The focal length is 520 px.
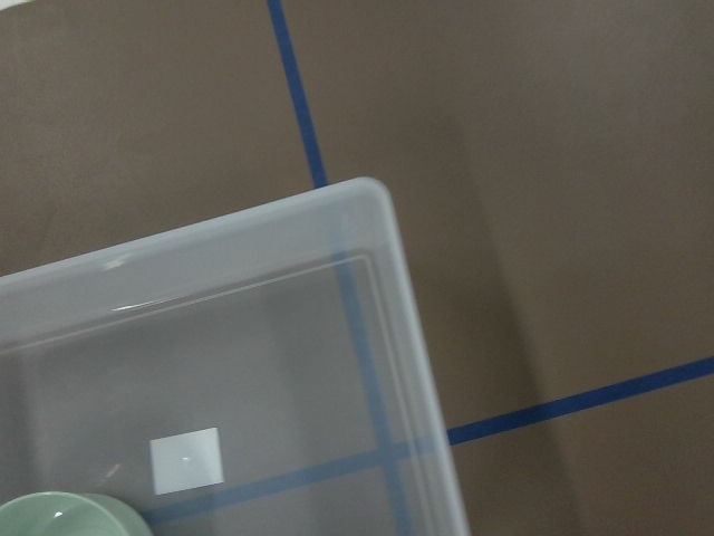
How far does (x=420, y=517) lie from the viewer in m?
0.290

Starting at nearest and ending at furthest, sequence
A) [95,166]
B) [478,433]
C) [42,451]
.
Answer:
[478,433] → [42,451] → [95,166]

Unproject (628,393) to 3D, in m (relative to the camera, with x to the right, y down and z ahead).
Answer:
(0.152, 0.069, 0.290)

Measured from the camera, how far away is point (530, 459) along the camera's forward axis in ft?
0.949

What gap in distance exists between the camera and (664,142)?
1.019 ft

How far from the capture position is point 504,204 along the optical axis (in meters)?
0.313

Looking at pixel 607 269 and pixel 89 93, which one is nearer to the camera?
pixel 607 269

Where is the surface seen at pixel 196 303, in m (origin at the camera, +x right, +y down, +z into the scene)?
(-0.099, 0.020, 0.320)

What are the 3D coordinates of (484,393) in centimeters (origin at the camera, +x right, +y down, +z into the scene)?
(7.3, 7.0, 29.7)

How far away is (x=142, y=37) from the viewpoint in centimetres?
35.5

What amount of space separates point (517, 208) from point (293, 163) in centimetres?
14.1

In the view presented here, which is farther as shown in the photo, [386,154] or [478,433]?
[386,154]

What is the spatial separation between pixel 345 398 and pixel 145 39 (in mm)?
276

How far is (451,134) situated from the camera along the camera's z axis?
12.75 inches

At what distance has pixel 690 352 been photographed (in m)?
0.291

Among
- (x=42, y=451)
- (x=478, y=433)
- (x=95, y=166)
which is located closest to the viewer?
(x=478, y=433)

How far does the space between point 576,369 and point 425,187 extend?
138 millimetres

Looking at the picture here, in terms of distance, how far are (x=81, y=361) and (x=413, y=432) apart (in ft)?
0.680

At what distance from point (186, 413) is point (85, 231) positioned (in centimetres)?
13.6

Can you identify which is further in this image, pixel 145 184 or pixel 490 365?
pixel 145 184

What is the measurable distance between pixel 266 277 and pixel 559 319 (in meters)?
0.175

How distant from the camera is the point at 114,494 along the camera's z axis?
30.7cm

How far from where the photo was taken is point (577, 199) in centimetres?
31.0
